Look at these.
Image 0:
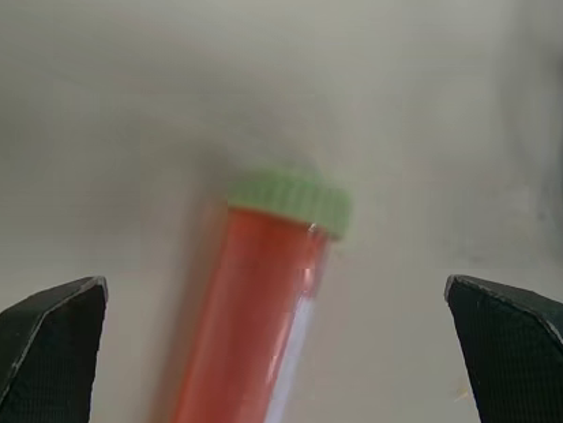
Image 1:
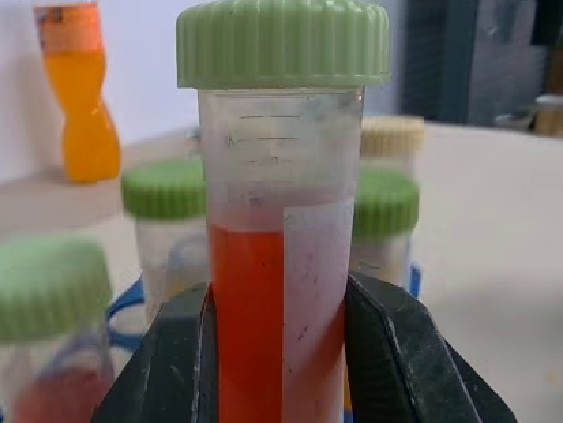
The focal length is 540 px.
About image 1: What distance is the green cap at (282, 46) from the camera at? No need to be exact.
0.08 m from the camera.
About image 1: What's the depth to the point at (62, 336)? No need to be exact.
I'd estimate 0.11 m.
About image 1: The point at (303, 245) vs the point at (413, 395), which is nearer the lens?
The point at (413, 395) is closer to the camera.
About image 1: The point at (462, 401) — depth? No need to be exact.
The point at (462, 401) sits about 0.06 m away.
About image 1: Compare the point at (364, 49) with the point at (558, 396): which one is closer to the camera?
That would be the point at (364, 49).
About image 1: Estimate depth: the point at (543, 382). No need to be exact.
The point at (543, 382) sits about 0.25 m away.
